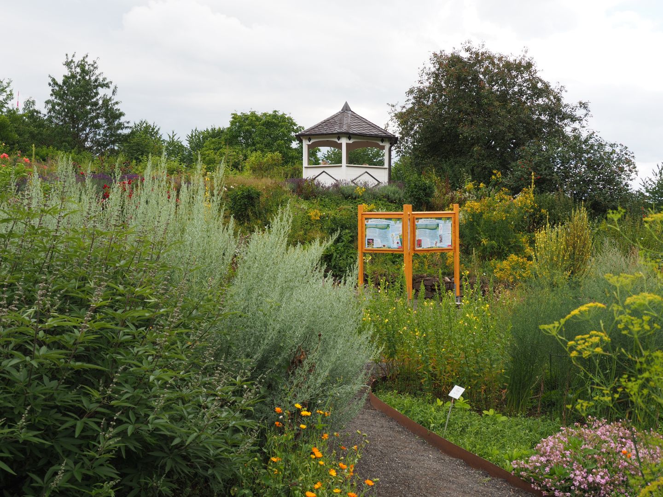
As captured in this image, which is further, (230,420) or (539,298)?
(539,298)

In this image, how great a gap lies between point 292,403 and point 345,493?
0.62 metres

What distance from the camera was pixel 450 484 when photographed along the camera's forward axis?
355cm

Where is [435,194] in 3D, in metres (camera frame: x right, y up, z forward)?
(3.15, 1.63, 16.64)

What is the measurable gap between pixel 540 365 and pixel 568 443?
108 cm

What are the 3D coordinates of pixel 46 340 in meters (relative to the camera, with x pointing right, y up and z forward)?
(-0.97, -0.31, 1.87)

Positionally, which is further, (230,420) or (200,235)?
(200,235)

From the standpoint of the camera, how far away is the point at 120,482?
2.28 metres

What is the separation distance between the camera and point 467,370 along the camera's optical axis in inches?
183

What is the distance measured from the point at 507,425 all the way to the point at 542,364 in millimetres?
676

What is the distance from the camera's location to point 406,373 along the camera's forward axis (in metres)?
5.29

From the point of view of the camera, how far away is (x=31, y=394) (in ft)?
6.10

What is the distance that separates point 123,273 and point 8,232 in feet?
1.65

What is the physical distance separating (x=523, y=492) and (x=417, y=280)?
729 centimetres

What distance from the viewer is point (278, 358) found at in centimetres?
333

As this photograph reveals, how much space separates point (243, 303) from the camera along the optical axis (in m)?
3.37

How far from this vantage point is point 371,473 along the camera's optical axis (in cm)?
355

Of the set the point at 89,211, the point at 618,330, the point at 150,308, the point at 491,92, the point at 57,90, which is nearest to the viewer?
the point at 150,308

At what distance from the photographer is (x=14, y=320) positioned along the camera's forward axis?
6.53 feet

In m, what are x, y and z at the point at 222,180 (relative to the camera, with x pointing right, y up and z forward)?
(-1.03, 0.65, 5.20)

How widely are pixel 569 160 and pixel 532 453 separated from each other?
14332 millimetres

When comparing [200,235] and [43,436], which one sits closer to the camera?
[43,436]

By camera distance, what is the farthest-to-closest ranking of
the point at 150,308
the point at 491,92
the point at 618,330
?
the point at 491,92
the point at 618,330
the point at 150,308
